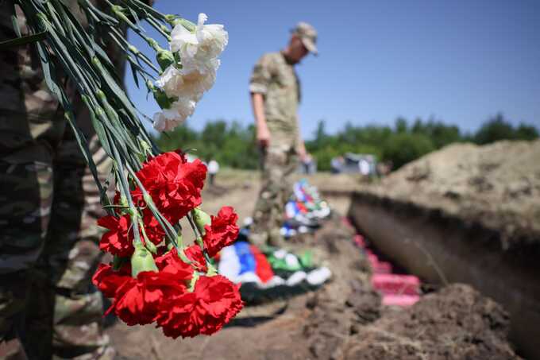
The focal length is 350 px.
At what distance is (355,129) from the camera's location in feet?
219

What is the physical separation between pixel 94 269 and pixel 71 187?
0.35 meters

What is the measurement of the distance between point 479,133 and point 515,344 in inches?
1896

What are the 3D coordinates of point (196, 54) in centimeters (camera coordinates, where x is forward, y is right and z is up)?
(66, -14, 24)

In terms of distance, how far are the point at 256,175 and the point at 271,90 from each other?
14553mm

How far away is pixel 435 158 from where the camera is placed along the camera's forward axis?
674cm

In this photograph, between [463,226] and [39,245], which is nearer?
[39,245]

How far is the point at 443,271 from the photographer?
8.93ft

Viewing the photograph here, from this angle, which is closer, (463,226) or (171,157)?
(171,157)

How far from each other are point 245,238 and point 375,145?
185 feet

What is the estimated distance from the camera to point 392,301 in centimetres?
255

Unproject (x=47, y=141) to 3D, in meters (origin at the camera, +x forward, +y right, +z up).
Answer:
(1.08, -0.70, 0.12)

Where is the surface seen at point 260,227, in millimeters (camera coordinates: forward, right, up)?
(3395, -98, -469)

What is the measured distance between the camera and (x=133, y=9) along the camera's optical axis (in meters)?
0.79

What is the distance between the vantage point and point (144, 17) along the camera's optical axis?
0.77 metres

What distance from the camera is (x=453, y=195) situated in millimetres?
3469

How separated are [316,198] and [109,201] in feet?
18.9

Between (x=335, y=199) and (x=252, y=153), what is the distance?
105 feet

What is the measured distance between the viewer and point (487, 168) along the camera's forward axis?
4.72 metres

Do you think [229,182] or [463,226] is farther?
[229,182]

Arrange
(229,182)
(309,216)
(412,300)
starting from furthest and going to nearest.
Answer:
(229,182) > (309,216) > (412,300)

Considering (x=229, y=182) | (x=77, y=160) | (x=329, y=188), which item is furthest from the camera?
(x=229, y=182)

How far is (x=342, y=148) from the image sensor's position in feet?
176
